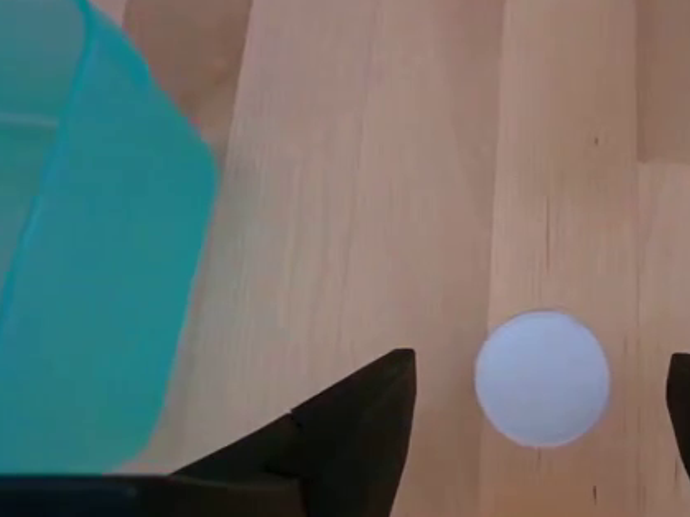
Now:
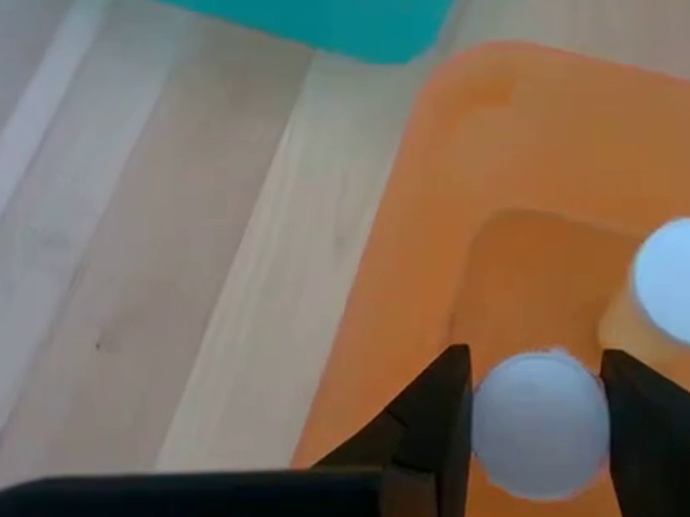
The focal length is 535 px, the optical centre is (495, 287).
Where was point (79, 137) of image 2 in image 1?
out of view
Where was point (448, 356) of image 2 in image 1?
on the gripper
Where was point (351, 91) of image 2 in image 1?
hidden
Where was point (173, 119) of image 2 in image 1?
out of view
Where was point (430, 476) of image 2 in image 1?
on the gripper
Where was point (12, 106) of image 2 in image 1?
out of view
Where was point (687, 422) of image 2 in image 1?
on the gripper
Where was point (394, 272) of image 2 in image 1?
out of view
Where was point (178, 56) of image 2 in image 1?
out of view
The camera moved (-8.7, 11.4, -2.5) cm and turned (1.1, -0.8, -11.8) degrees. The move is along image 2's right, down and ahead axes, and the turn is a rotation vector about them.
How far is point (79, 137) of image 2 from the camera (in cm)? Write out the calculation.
Match in image 1: out of view, so can't triangulate
Depth by eye ≈ 18.4 cm
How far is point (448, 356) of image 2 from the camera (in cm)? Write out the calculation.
Match in image 1: it moves with the camera, so can't triangulate
Depth by eye ≈ 10.0 cm
